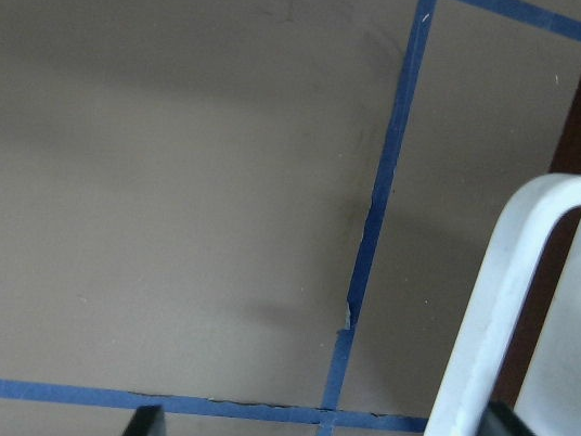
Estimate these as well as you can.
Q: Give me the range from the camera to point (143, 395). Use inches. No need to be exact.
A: 11 inches.
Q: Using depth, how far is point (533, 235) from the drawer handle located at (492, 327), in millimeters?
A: approx 28 millimeters
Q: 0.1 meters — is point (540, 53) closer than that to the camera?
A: nope
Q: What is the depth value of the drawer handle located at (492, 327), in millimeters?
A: That's 136 millimeters.
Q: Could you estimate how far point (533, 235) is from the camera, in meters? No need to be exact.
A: About 0.14 meters.
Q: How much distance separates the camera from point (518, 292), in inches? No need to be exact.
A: That's 5 inches.
